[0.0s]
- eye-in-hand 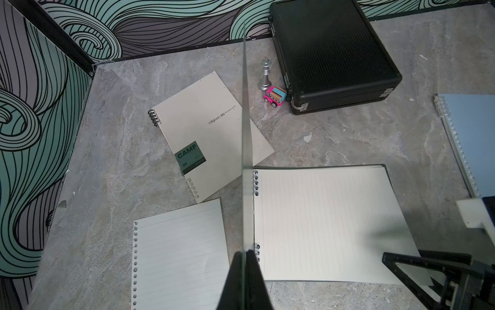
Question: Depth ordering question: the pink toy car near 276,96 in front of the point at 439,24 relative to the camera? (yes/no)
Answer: yes

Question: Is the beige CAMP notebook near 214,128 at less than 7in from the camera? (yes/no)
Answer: no

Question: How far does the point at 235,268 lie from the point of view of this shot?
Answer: 3in

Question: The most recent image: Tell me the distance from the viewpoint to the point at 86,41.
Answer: 20in

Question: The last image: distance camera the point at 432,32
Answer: 18in

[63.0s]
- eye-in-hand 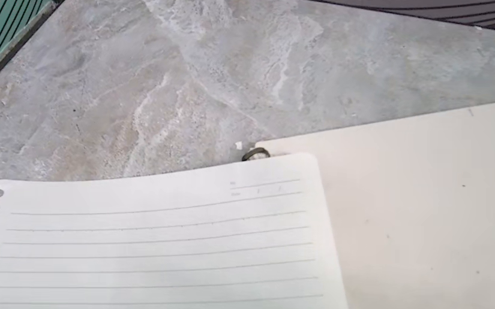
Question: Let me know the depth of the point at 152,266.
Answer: 8in

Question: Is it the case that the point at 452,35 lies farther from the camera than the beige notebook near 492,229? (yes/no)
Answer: yes

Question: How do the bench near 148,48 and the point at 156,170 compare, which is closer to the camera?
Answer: the point at 156,170

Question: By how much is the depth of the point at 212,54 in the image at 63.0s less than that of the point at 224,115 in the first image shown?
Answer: 3in

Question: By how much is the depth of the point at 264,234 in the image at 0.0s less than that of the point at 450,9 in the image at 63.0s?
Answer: 4in

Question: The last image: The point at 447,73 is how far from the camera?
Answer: 13in

